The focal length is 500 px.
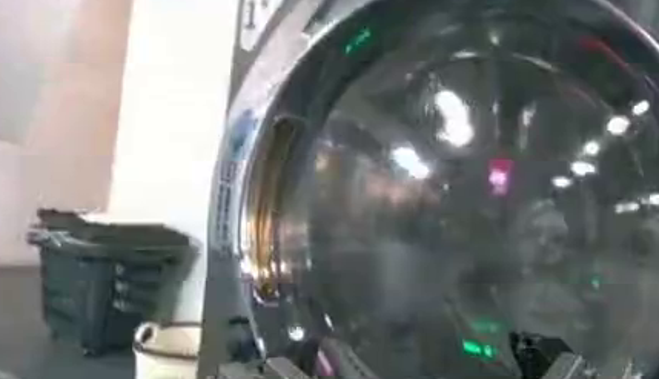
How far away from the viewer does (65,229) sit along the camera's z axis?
1.613 meters

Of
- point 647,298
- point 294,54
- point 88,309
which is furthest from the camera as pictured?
point 88,309

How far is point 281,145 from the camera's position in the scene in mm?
535

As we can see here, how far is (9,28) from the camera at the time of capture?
5.022 ft

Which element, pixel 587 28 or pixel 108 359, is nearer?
pixel 587 28

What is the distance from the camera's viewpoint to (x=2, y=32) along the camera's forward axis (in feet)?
4.978

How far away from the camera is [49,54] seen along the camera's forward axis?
1659 mm

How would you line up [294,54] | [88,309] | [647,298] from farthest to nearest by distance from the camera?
[88,309], [294,54], [647,298]

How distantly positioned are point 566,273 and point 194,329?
1.137 meters

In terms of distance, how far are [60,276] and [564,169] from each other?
168.3 cm

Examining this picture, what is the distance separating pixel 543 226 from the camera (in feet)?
1.405

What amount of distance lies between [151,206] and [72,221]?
316 mm

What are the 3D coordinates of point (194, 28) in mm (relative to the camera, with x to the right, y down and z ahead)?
(-499, -603, 2001)

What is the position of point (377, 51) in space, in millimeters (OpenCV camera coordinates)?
(48, -135, 498)

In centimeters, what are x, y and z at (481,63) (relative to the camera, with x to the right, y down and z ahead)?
(14.2, -11.7, 46.1)

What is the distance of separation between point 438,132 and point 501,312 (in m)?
0.183

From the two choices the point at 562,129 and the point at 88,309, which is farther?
the point at 88,309

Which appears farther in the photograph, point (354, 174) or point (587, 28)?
point (354, 174)

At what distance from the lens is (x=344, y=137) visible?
539 millimetres

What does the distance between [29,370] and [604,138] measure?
5.377 feet

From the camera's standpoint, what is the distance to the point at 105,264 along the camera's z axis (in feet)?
5.256

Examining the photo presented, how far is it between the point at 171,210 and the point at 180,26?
724mm

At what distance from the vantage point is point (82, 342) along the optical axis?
5.417 feet
